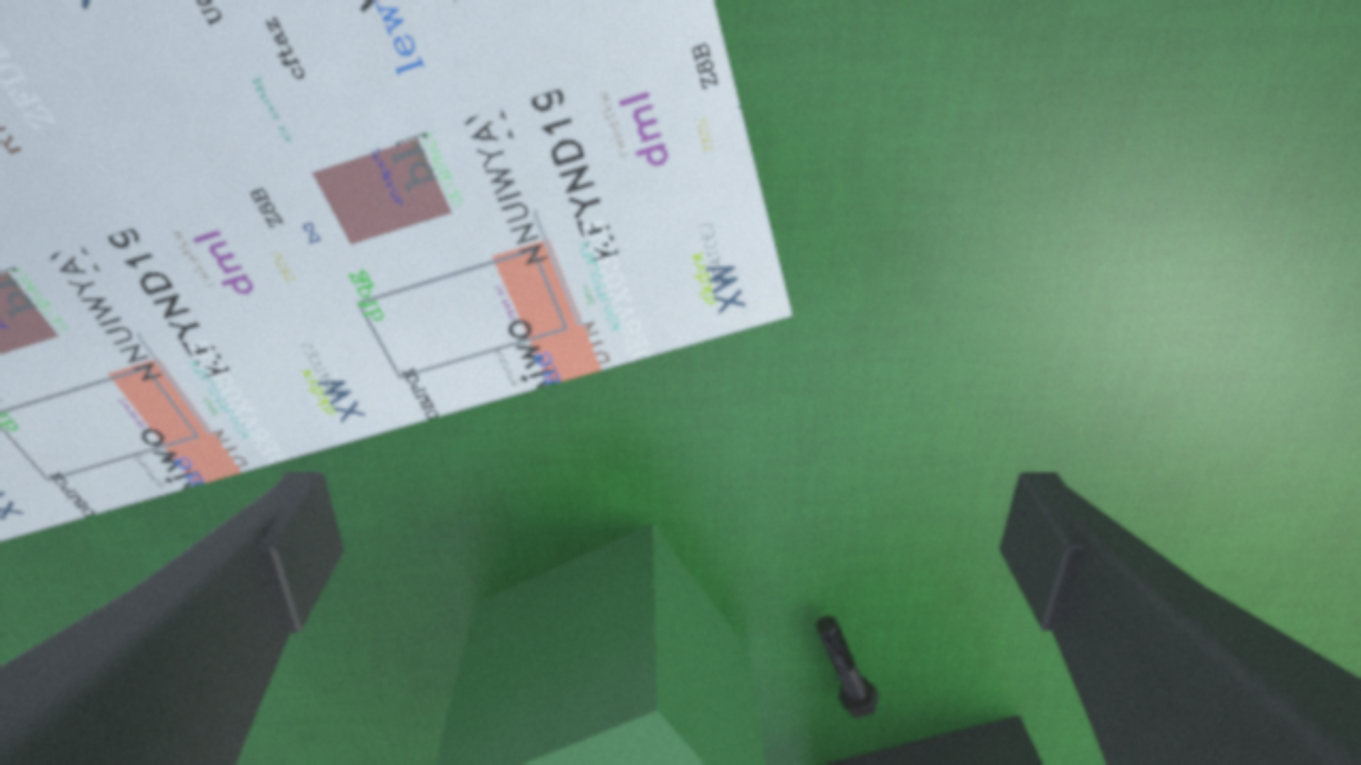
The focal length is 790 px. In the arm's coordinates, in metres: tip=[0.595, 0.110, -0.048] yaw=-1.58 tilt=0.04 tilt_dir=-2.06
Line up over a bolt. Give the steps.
Bolt: at (855, 683)
Going straight down, the gripper lands at: (665, 371)
Offset right in the picture ≈ 0.051 m
Offset up in the picture ≈ -0.093 m
Picture right, in the arm's axes = (cos(yaw), sin(yaw)) = (cos(-1.58), sin(-1.58)) = (-0.009, -1.000)
Picture up, in the arm's axes = (-sin(yaw), cos(yaw)) = (1.000, -0.009)
Move = offset right × picture right + offset up × picture up = 0.051 × (-0.009, -1.000) + (-0.093) × (1.000, -0.009) = (-0.093, -0.050) m
New position = tip + move = (0.595, 0.110) + (-0.093, -0.050) = (0.502, 0.060) m
Distance to move = √((-0.093)² + (-0.050)²) = 0.106 m
Lined up before moving (within 0.02 m)? 0.106 ≥ 0.02, so no
